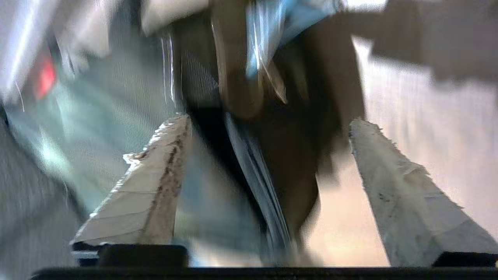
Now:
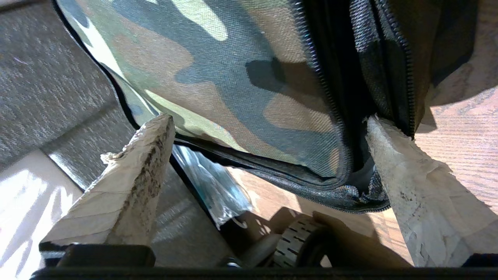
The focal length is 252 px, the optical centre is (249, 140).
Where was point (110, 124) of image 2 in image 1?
[52, 223]
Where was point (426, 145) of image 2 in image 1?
[339, 199]
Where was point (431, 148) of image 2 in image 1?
[343, 200]
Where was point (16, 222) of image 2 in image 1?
out of view
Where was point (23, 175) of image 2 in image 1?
out of view
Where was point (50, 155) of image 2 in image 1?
out of view
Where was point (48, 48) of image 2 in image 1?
out of view
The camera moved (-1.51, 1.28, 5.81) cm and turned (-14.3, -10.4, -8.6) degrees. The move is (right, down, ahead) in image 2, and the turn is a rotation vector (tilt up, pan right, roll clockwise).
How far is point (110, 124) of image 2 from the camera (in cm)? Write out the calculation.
Same point in image 1: (52, 223)
Lens distortion: small
With the camera's turn undone = (52, 223) rotated by (14.3, 10.4, 8.6) degrees = (118, 130)
Disparity in x = 118 − 110 = 8 px, too small to triangulate
Estimated depth ≈ 64.3 cm
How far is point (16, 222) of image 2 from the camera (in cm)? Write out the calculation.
Same point in image 1: out of view, so can't triangulate
Estimated depth ≈ 54.7 cm
